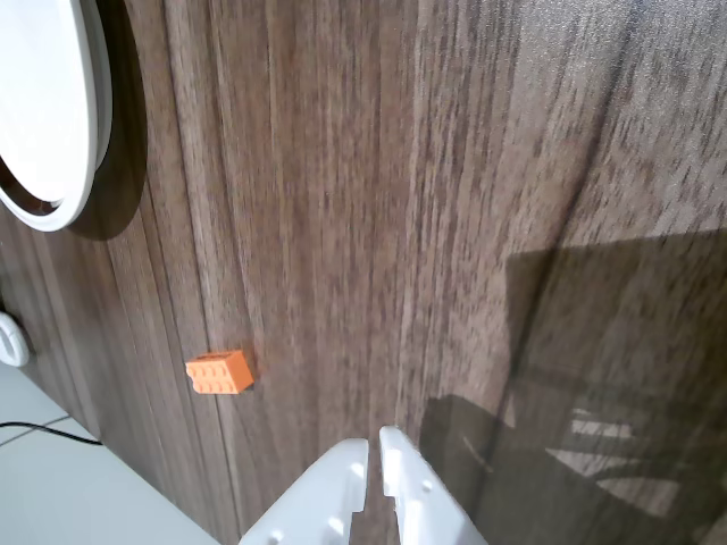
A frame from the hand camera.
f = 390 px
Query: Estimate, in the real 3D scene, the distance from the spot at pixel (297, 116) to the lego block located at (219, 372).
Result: 11.7 centimeters.
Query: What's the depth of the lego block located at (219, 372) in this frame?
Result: 18.4 centimeters.
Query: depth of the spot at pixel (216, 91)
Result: 14.3 centimeters.
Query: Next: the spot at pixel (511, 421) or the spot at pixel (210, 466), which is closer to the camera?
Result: The spot at pixel (511, 421).
